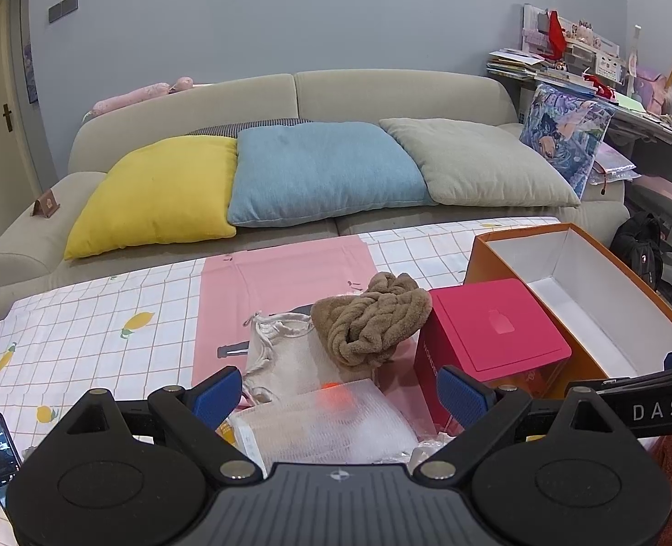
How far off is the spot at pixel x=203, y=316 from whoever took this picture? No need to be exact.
49 centimetres.
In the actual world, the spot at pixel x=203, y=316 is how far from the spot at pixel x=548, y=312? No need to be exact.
Somewhere around 46 centimetres.
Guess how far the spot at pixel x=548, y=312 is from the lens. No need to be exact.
Roughly 30 centimetres from the viewpoint.
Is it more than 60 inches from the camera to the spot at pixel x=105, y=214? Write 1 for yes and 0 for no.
0
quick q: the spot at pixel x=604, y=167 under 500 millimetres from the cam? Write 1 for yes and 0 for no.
0
